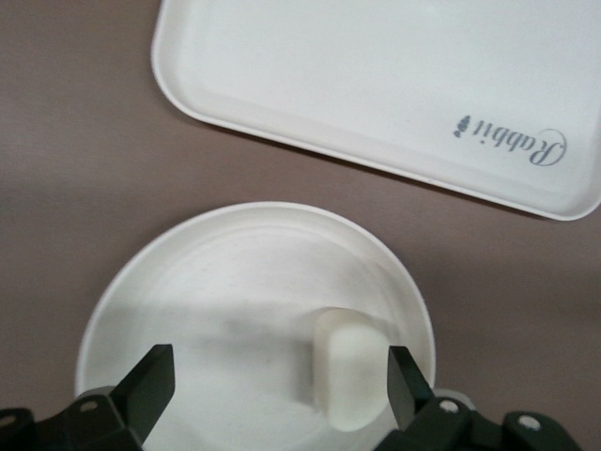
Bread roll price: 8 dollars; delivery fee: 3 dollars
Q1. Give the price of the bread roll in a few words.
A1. 8 dollars

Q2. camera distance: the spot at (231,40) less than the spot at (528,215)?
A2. Yes.

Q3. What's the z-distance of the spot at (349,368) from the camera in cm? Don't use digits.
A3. Twenty centimetres.

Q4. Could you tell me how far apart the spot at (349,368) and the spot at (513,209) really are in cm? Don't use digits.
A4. Sixteen centimetres.

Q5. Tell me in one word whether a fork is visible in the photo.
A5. No

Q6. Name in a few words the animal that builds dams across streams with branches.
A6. The beaver

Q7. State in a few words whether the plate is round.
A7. Yes, it is round.

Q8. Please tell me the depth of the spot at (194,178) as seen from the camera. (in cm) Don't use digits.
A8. Twenty-one centimetres.

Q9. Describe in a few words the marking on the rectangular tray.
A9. Grey "Rabbit" lettering

